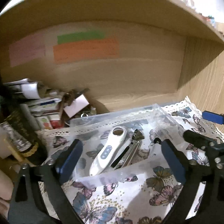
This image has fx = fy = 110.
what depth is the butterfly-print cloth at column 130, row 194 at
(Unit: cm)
16.7
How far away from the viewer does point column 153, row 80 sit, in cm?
39.9
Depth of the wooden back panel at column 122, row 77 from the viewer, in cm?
36.0
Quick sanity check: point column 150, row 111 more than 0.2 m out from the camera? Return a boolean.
true
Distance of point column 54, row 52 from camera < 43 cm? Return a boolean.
true
